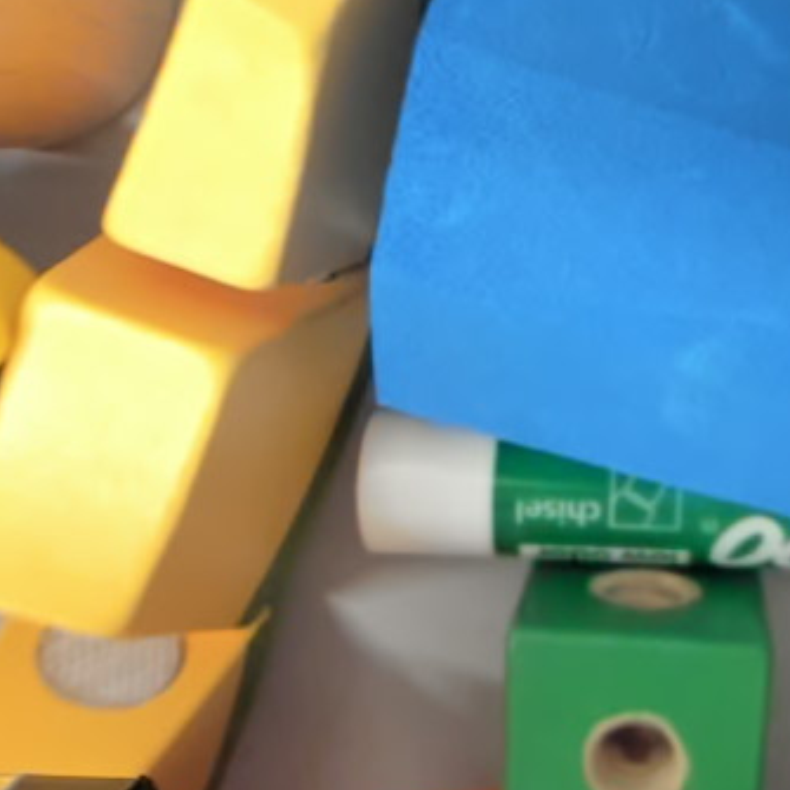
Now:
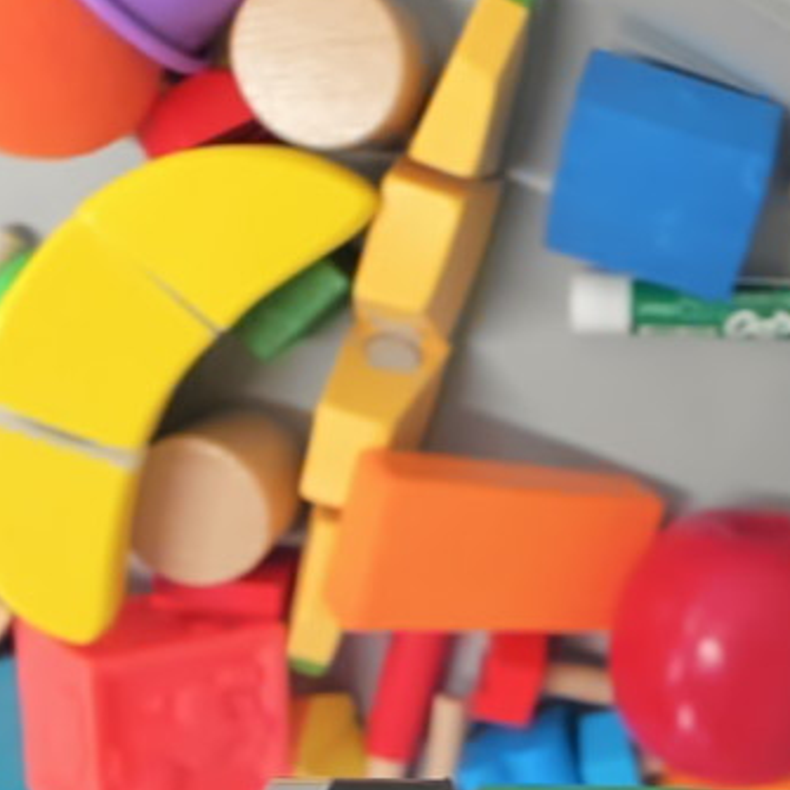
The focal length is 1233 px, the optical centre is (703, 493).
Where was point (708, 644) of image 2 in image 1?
out of view
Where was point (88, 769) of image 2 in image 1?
out of view
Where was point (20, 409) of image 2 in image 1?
out of view
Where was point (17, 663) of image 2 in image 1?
out of view
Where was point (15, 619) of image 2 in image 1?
out of view
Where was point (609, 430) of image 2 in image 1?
hidden
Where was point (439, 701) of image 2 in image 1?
out of view
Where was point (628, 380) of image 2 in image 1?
hidden
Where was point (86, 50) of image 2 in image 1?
out of view
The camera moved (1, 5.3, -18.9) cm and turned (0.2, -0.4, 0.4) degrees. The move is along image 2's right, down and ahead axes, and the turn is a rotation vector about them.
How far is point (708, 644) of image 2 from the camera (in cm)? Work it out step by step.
Same point in image 1: out of view, so can't triangulate
Depth by eye ≈ 31.1 cm
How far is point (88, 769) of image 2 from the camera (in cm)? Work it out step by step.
Same point in image 1: out of view, so can't triangulate
Depth by eye ≈ 31.4 cm
